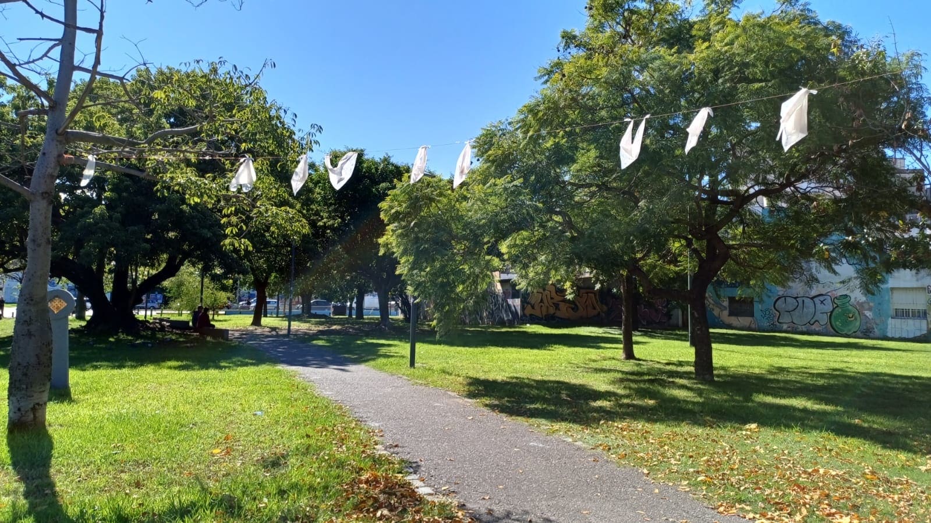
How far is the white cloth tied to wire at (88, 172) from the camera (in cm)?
743.4
